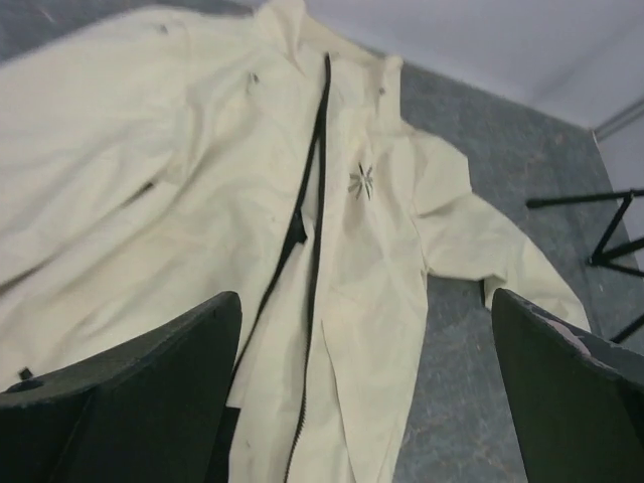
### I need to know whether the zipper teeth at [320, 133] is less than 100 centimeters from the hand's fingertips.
yes

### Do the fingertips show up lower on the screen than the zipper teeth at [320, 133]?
yes

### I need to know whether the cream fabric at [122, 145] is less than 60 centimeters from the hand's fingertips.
yes

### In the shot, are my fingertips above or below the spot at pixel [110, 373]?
above

